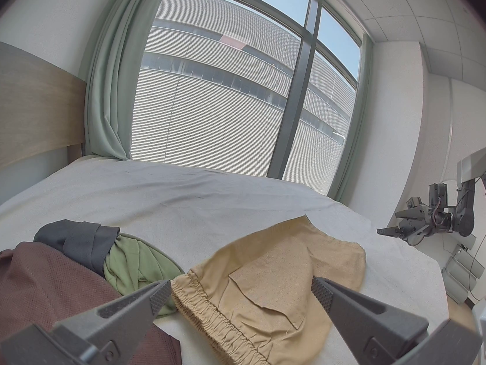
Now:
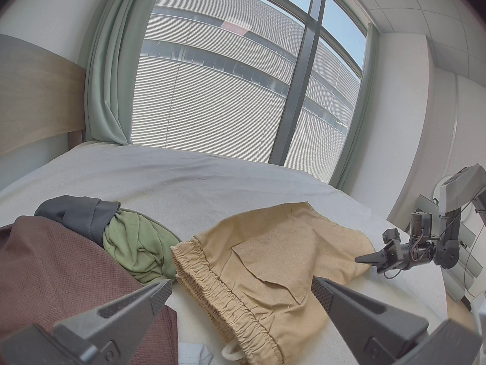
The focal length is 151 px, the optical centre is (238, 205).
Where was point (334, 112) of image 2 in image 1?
[331, 123]
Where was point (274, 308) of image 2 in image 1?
[272, 335]
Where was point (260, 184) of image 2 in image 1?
[259, 200]
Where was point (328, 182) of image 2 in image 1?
[327, 193]
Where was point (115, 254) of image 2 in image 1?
[117, 284]
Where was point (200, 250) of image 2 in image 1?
[198, 283]
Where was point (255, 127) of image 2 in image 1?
[253, 140]
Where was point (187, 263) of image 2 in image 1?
[185, 297]
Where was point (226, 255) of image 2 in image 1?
[223, 283]
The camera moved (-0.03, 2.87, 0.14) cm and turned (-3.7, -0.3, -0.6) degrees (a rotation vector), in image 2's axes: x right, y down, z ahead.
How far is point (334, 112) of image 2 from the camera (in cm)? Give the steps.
Match in image 1: (331, 123)
Lens distortion: too large to triangulate
Depth ≈ 141.6 cm
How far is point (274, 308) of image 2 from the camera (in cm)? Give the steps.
Match in image 1: (272, 335)
Lens distortion: too large to triangulate
Depth ≈ 14.1 cm
